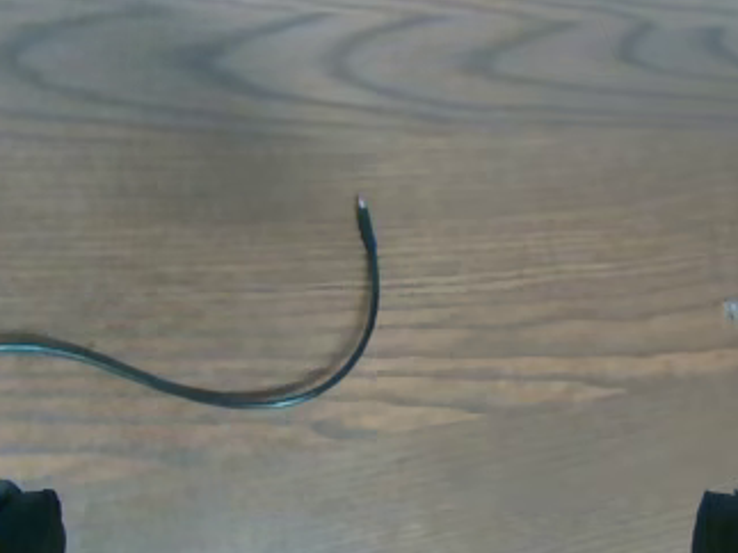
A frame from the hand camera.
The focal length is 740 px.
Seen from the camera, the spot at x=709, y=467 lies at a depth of 0.478 metres.
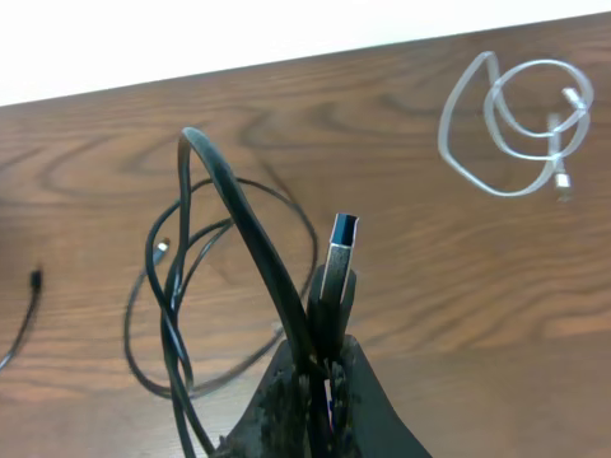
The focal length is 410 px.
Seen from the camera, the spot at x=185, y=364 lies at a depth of 0.428 metres.
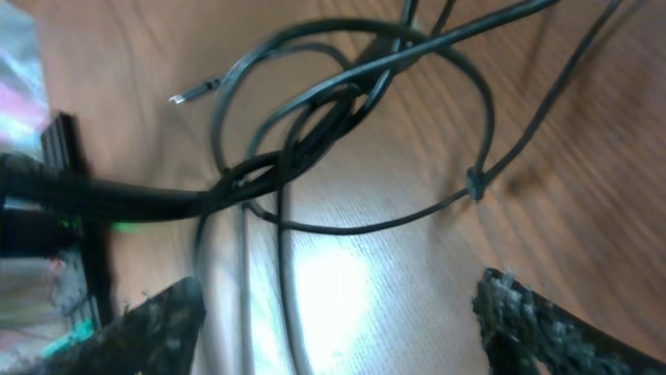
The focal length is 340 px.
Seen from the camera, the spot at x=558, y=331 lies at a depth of 0.063 metres.
